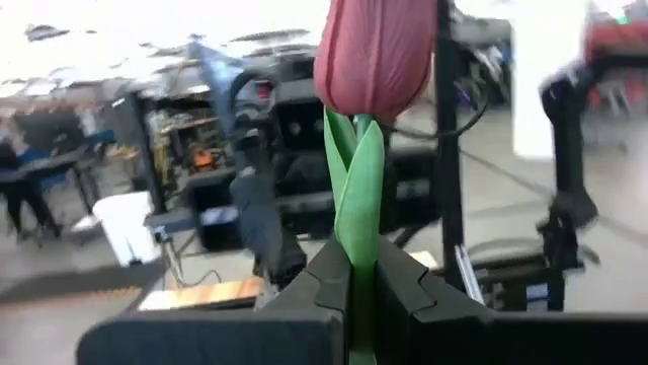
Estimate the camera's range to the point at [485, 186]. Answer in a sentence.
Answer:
The camera is separated from the point at [485, 186] by 3.861 meters.
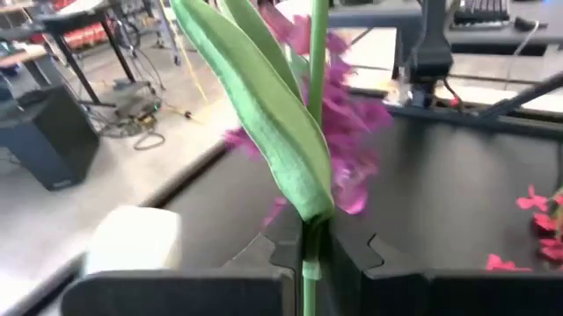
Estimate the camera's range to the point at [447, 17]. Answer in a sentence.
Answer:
The camera is separated from the point at [447, 17] by 0.619 meters.
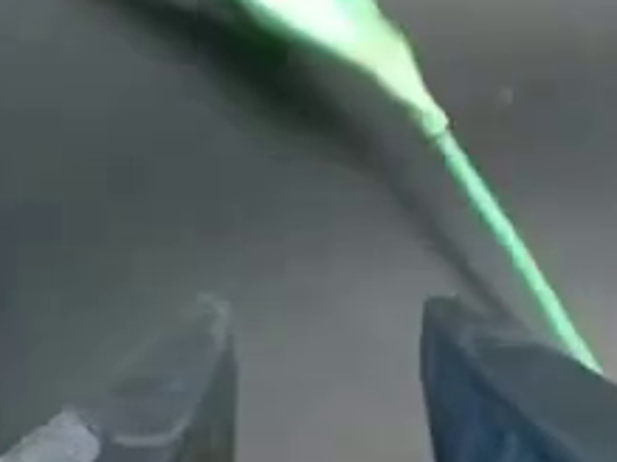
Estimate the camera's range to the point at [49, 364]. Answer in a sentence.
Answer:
The camera is separated from the point at [49, 364] by 0.193 meters.
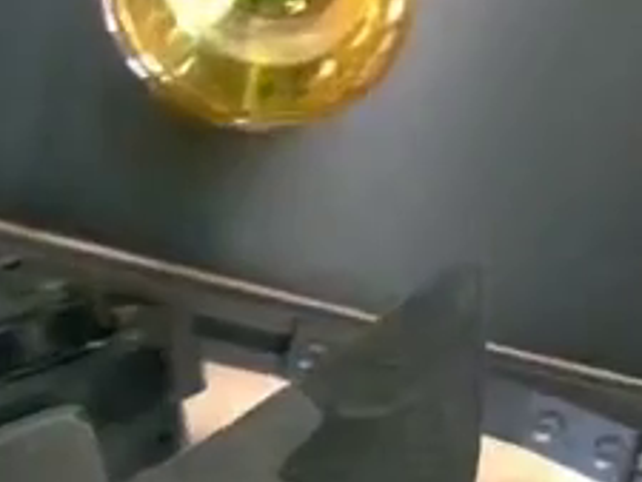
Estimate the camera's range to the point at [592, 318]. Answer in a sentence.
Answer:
The camera is separated from the point at [592, 318] by 0.329 meters.
